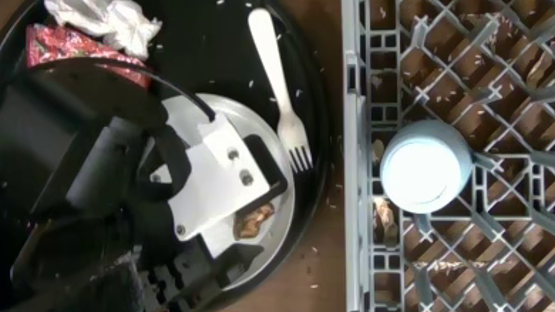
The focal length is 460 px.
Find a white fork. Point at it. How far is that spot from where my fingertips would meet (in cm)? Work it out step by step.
Where the fingertips would meet: at (346, 278), depth ~ 9.5 cm
White fork: at (292, 136), depth ~ 43.0 cm
Ahead = object depth - fingertip depth = 43.0 - 9.5 = 33.5 cm
Right of the fingertips ~ -5.1 cm
Down from the fingertips ~ -1.0 cm
Total distance = sqrt(ahead**2 + right**2 + down**2) = sqrt(33.5**2 + (-5.1)**2 + (-1.0)**2) = 33.9 cm
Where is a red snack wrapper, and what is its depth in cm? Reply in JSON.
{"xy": [56, 43], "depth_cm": 45.7}
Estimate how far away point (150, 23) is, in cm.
45.1
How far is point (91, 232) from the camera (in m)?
0.242
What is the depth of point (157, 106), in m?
0.256
